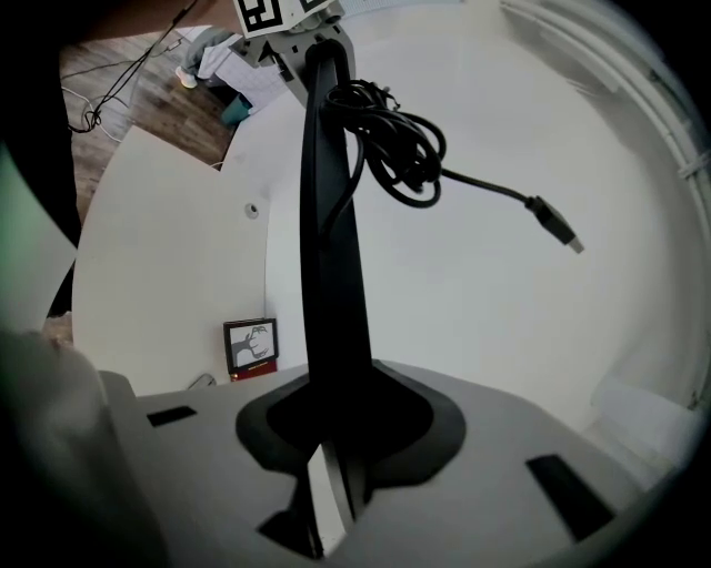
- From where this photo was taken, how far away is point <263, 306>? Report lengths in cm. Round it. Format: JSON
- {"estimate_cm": 62}
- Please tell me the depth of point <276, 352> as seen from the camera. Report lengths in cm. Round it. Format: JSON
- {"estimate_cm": 58}
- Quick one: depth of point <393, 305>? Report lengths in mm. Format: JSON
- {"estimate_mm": 459}
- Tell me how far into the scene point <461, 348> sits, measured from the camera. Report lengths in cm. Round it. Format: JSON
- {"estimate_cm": 38}
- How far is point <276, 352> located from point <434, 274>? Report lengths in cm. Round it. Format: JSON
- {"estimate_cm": 62}
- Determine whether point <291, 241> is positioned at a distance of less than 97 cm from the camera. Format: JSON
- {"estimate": true}
